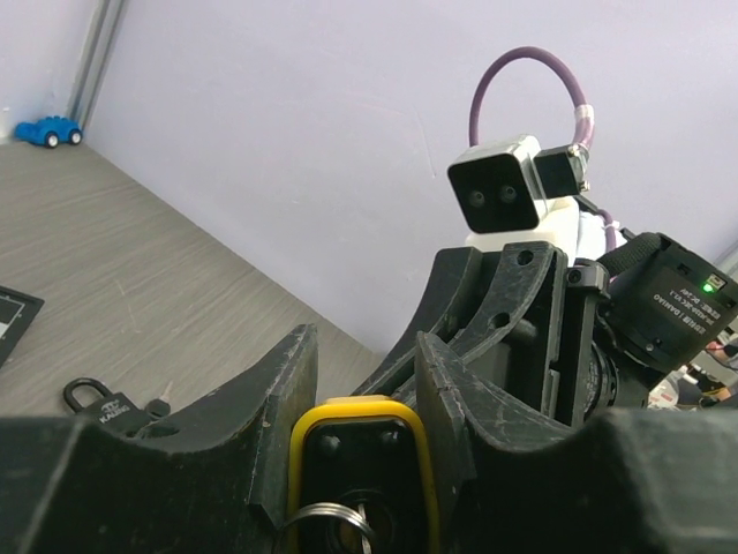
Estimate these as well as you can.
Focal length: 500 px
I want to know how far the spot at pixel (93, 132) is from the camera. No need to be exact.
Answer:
91 cm
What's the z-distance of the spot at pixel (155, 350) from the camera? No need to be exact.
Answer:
63 cm
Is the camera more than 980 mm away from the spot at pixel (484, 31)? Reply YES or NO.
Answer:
NO
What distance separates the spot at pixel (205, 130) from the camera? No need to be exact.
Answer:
86 cm
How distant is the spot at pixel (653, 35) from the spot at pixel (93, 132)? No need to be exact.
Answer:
92 cm
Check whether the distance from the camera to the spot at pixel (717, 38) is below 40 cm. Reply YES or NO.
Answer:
NO
